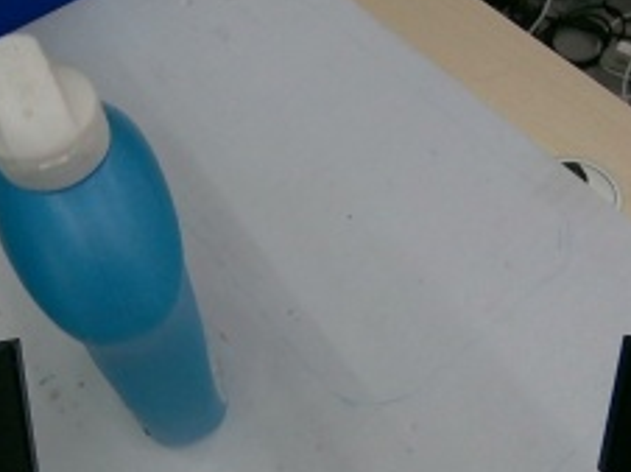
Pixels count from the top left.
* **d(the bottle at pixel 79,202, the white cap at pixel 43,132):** 0.020 m
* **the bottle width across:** 0.045 m
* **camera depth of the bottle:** 0.153 m
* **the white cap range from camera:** 0.139 m
